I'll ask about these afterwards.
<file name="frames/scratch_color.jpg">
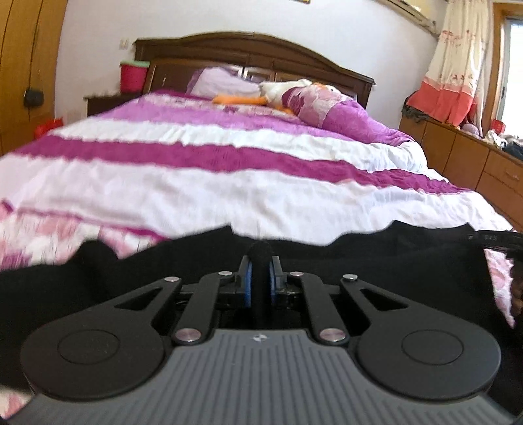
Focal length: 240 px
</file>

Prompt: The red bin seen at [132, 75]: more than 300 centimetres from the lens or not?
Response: No.

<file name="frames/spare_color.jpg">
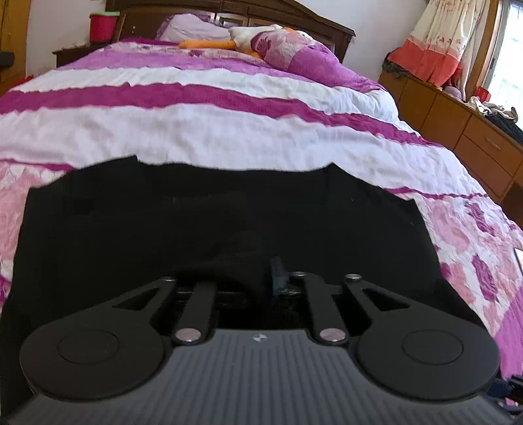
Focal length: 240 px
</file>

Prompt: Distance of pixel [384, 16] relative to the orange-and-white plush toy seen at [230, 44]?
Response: 169 centimetres.

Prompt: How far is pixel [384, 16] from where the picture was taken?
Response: 162 centimetres.

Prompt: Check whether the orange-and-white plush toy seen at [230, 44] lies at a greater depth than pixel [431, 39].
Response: No.

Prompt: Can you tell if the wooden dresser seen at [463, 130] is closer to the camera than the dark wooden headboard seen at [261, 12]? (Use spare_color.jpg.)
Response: Yes.

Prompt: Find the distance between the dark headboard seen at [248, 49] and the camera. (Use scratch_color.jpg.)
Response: 172 centimetres.

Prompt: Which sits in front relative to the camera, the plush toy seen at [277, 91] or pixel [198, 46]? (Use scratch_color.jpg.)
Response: The plush toy seen at [277, 91].

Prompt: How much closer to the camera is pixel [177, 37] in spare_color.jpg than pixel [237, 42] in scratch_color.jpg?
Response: 33 centimetres.

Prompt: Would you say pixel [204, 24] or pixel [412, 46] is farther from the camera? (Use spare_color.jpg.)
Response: Pixel [412, 46].

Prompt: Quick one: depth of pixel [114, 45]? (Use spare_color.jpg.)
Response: 106 centimetres.

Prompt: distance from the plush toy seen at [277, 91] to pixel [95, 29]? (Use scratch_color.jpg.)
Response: 185 centimetres.

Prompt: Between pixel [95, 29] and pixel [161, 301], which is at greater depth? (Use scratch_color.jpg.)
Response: Pixel [95, 29].

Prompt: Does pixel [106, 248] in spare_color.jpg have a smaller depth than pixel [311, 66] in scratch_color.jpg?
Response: Yes.

